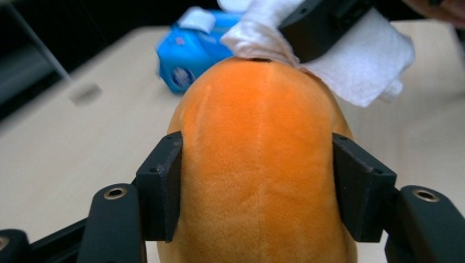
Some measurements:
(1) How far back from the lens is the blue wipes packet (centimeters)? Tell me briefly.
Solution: Around 29.4 centimeters.
